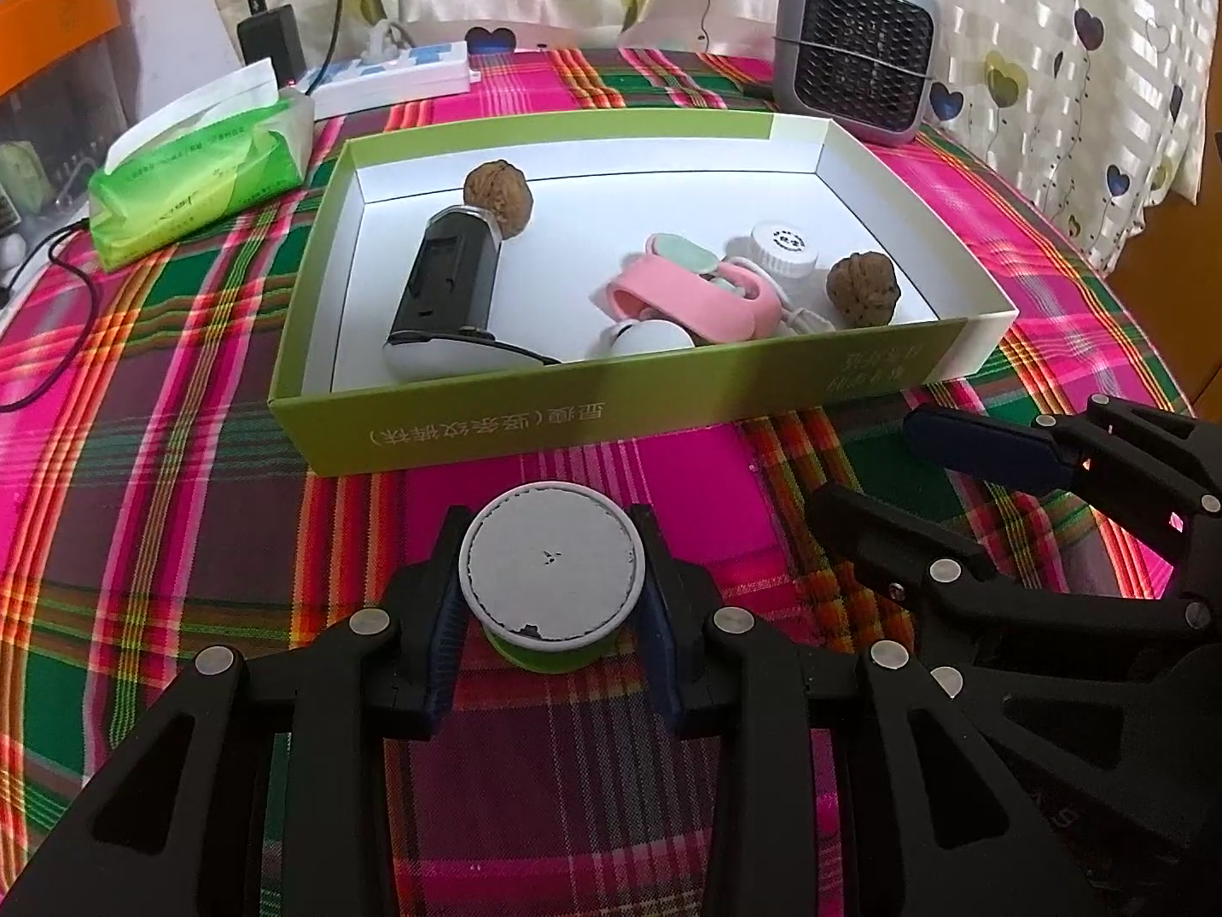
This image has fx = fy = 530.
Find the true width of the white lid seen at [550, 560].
0.03 meters.
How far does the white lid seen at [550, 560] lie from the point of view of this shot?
0.09 meters.
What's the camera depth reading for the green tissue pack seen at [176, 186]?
0.22 meters.
